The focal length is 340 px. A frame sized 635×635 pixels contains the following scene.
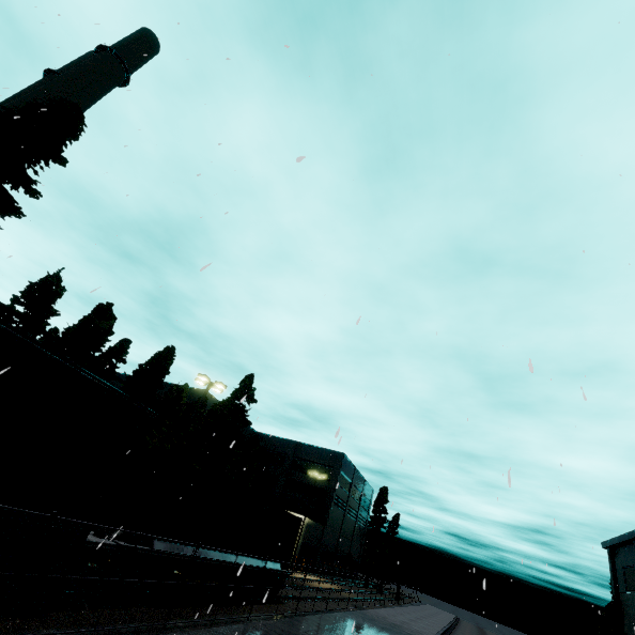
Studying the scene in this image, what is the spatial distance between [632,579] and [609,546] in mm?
5121

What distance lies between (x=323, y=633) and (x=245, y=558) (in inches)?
198

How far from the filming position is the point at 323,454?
52571 mm

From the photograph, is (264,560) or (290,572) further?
(290,572)

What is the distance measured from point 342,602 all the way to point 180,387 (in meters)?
29.2

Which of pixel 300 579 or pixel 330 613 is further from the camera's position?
pixel 300 579

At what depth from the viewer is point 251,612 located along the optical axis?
14913 mm

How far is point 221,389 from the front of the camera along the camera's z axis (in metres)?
24.3

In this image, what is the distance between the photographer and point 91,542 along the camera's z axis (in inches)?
349

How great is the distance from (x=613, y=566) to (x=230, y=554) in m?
60.5

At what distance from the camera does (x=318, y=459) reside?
52.4 meters

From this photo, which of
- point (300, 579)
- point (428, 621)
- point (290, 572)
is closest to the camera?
point (290, 572)

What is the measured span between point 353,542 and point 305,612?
46.4 metres

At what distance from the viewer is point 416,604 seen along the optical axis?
57425 millimetres

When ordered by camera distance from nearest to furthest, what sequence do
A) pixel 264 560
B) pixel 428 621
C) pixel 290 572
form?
1. pixel 264 560
2. pixel 290 572
3. pixel 428 621

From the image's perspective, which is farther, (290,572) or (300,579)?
(300,579)

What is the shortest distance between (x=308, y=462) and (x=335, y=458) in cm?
432

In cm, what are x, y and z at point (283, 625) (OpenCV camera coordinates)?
(-145, 1327, 1433)

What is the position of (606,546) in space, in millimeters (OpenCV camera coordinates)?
(40472, 32821, 48321)

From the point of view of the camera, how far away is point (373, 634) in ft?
64.1

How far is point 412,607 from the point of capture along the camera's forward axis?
46174 mm

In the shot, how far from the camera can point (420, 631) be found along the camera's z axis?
27746 millimetres

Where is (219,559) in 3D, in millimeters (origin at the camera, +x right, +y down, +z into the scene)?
(-3974, 9978, 13656)
